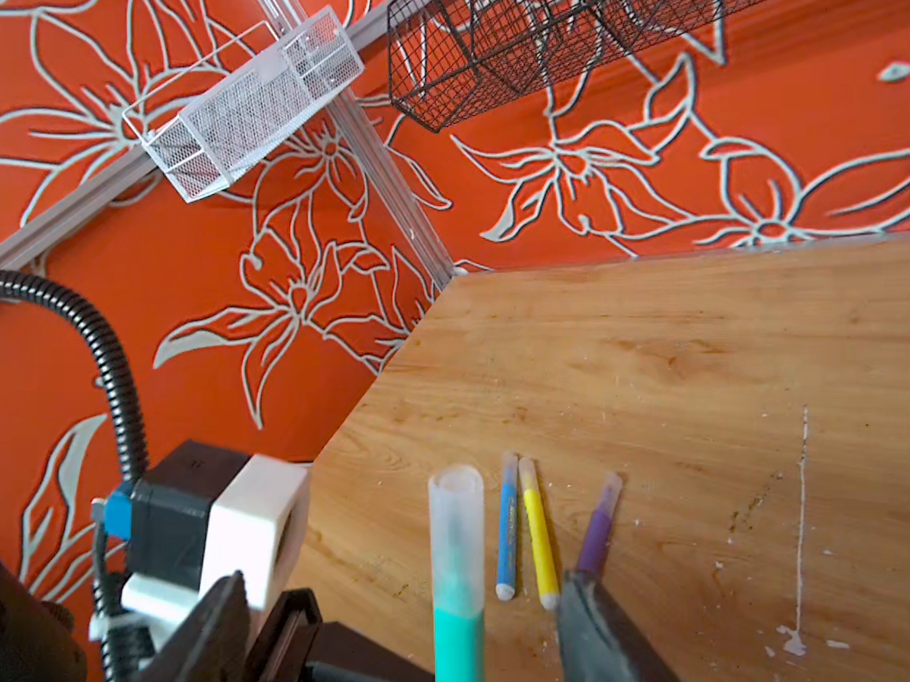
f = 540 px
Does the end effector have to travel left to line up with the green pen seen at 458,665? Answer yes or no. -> No.
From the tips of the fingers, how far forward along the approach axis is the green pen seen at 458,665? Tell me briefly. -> 3.0 cm.
